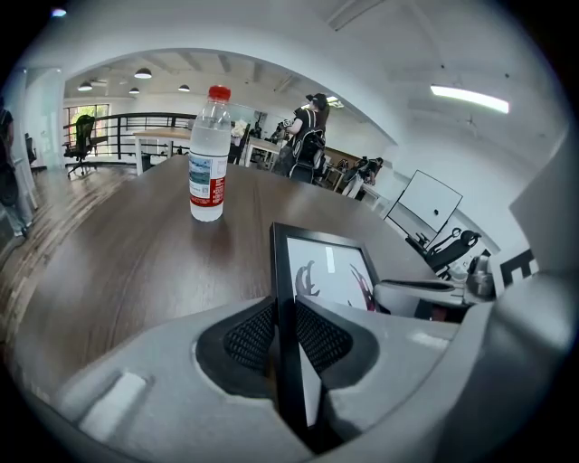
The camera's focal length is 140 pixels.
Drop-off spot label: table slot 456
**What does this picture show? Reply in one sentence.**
It is a wide-angle view of a gripper holding a black-framed flat object at a wooden table with a plastic bottle on it, in a bright office-like room.

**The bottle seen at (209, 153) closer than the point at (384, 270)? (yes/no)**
yes

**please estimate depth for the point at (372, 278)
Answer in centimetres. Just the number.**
15.6

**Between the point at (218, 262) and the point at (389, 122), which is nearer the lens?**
point at (218, 262)

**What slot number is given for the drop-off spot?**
Table slot 456

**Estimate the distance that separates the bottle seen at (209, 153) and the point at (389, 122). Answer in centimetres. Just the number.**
400.2

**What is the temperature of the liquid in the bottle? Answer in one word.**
Unknown

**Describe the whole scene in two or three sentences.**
A gripper with black textured pads holds a black-framed flat object over a dark wooden table, where a clear plastic bottle with a red cap is standing. Behind the table is a bright room with white walls, hanging lamps, a black railing, desks and office chairs. A person in a dark cap is in the background, and a whiteboard stands to the right.

